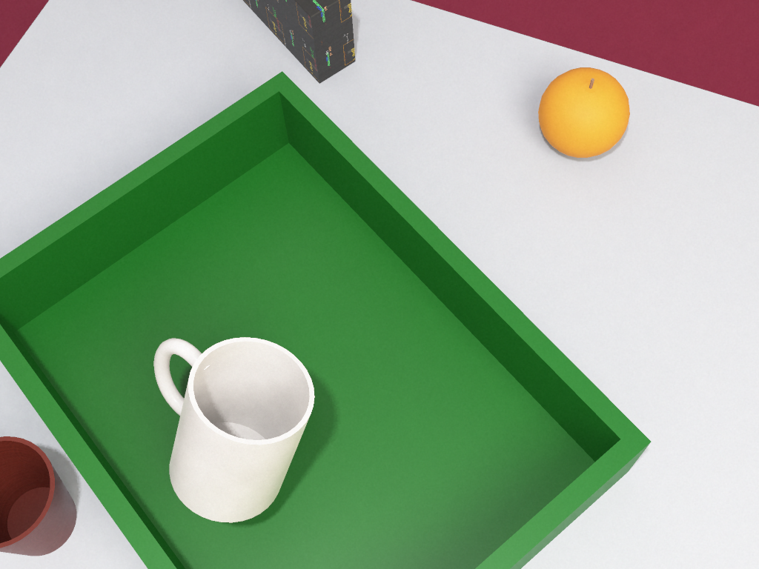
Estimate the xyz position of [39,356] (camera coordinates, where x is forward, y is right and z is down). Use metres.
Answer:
(0.758, -0.263, 0.056)

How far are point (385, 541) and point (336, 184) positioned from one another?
11.41 inches

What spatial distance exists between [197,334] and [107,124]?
22.3 centimetres

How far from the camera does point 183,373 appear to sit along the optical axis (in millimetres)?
749

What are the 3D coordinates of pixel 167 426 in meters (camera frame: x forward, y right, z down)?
(0.731, -0.158, 0.106)

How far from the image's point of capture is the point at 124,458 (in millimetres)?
721

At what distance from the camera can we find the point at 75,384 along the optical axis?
74.7cm

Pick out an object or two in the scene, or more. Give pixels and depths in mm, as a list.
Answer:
- mug [240,407]: 656 mm

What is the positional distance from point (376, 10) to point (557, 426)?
16.64 inches

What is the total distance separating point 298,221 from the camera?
0.805 meters

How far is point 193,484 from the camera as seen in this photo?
0.605m

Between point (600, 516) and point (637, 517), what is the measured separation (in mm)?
26

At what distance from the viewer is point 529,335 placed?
2.223 ft

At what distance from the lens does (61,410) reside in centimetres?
66.2

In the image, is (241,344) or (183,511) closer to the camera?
(241,344)

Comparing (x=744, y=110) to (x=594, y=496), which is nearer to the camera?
(x=594, y=496)

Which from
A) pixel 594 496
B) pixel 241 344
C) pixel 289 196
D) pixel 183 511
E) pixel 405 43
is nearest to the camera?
pixel 241 344

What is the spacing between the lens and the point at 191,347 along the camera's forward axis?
0.601 meters
